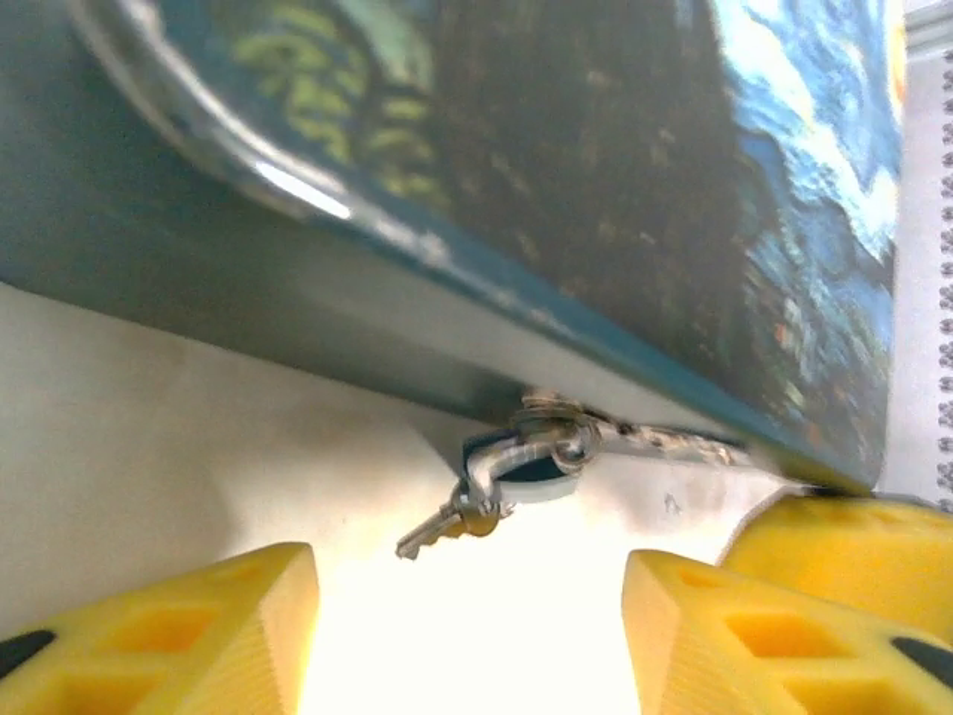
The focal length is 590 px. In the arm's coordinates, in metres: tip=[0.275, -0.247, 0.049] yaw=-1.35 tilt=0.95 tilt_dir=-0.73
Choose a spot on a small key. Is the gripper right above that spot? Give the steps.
Small key: pixel (441, 529)
Where the gripper would land: (340, 537)
Offset right in the image ≈ 0.024 m
Offset up in the image ≈ -0.001 m
Image right, in the arm's axes = (cos(yaw), sin(yaw)) = (cos(-1.35), sin(-1.35)) = (0.219, -0.976)
Image up, in the arm's axes = (-sin(yaw), cos(yaw)) = (0.976, 0.219)
Move = offset right · image right + offset up · image up = 0.024 · (0.219, -0.976) + (-0.001) · (0.976, 0.219) = (0.004, -0.024) m
Goal = tip + move = (0.275, -0.247) + (0.004, -0.024) = (0.279, -0.271) m
Length of the move = √(0.004² + (-0.024)²) = 0.024 m
Lined up (within 0.02 m)? 0.024 ≥ 0.02, so no
